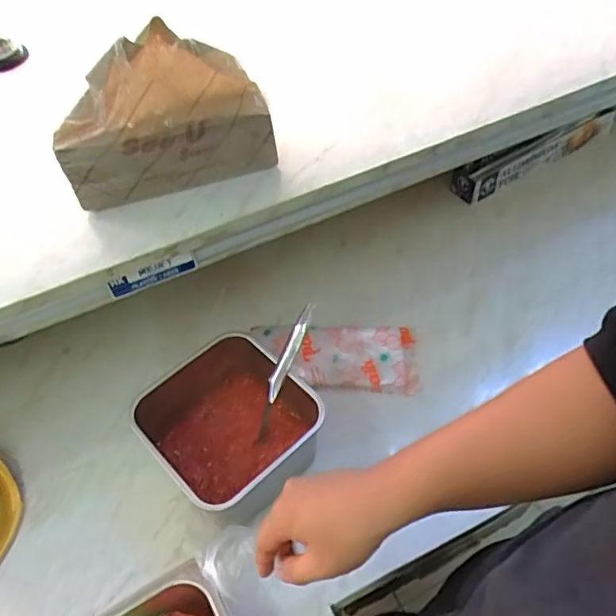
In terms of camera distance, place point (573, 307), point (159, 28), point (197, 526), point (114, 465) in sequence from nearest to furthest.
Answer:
1. point (159, 28)
2. point (197, 526)
3. point (114, 465)
4. point (573, 307)

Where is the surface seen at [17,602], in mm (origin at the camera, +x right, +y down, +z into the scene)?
(-296, 300, 563)

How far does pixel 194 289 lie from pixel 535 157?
1.887 feet

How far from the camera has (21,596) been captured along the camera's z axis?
1.860ft

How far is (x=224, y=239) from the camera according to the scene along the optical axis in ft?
1.953

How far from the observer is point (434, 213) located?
2.771 feet

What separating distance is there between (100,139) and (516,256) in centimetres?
62.5

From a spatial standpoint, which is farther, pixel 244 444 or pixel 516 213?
pixel 516 213

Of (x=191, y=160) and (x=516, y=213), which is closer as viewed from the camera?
(x=191, y=160)

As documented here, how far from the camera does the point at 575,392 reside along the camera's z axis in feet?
1.223

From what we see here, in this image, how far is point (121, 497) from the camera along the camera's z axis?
608mm

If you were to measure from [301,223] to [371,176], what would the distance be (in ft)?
0.321

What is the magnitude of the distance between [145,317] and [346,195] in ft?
1.092

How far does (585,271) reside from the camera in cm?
86.0

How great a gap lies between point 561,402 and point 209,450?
37.1 cm

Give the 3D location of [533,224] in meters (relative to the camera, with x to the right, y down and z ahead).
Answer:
(0.371, -0.138, 0.909)

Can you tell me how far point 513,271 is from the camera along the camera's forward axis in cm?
84.9

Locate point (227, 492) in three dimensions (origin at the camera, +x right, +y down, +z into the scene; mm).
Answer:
(-84, 192, 576)

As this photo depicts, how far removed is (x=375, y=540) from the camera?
392mm

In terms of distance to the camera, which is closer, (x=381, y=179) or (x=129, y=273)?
(x=129, y=273)

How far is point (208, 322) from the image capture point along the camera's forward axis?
0.777 m

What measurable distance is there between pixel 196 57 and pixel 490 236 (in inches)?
21.28

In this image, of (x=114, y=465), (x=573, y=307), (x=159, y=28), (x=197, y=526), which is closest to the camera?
(x=159, y=28)
